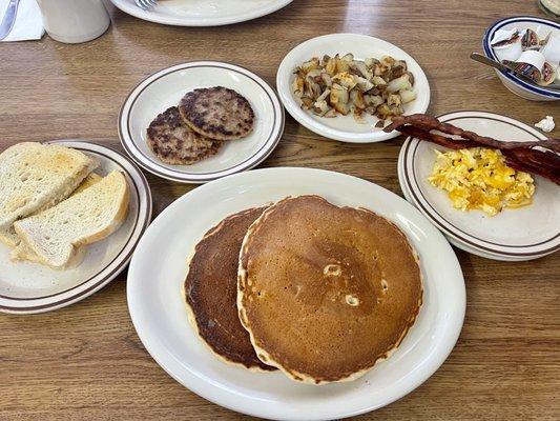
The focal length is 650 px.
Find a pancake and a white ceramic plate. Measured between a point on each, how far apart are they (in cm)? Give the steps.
Pancake: at (326, 288), depth ≈ 56.6 cm
White ceramic plate: at (171, 95), depth ≈ 75.2 cm
Offset in the image plane ≈ 26.1 cm
Depth offset = 75.2 - 56.6 = 18.6 cm
Straight-line distance = sqrt(offset in the image plane^2 + depth offset^2) = sqrt(26.1^2 + 18.6^2) = 32.0 cm
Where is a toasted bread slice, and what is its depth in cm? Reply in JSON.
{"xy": [76, 221], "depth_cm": 62.7}
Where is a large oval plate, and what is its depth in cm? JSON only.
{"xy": [359, 53], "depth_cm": 80.4}
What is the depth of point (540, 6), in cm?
91.5
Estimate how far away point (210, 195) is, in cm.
63.9
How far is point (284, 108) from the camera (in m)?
0.72
